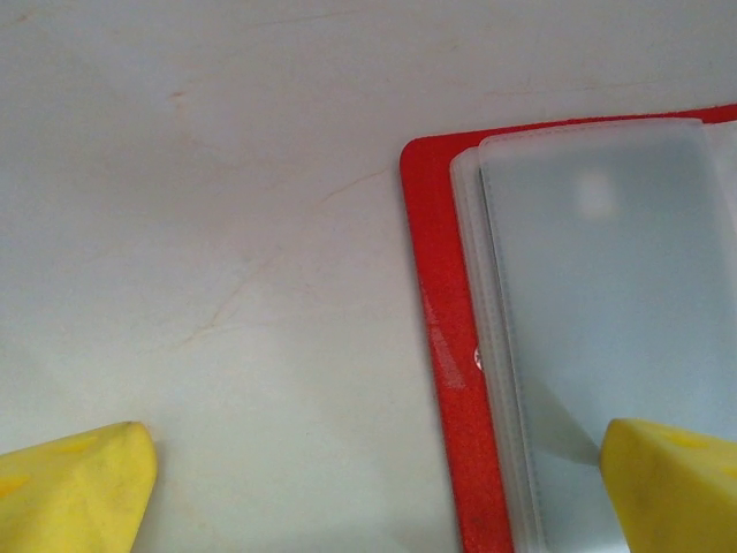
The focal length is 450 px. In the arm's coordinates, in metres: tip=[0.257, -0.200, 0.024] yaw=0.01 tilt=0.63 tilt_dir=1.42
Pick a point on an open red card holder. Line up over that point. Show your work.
Open red card holder: at (443, 347)
Going straight down, the gripper lands at: (371, 436)
Offset right in the image ≈ 0.016 m
Offset up in the image ≈ 0.020 m
Image right, in the arm's axes = (cos(yaw), sin(yaw)) = (cos(0.01), sin(0.01)) = (1.000, 0.010)
Image up, in the arm's axes = (-sin(yaw), cos(yaw)) = (-0.010, 1.000)
Move = offset right × image right + offset up × image up = 0.016 × (1.000, 0.010) + 0.020 × (-0.010, 1.000) = (0.016, 0.020) m
Target = tip + move = (0.257, -0.200) + (0.016, 0.020) = (0.273, -0.180) m
Length of the move = √(0.016² + 0.020²) = 0.026 m
Already lined up (within 0.02 m)? 0.026 ≥ 0.02, so no
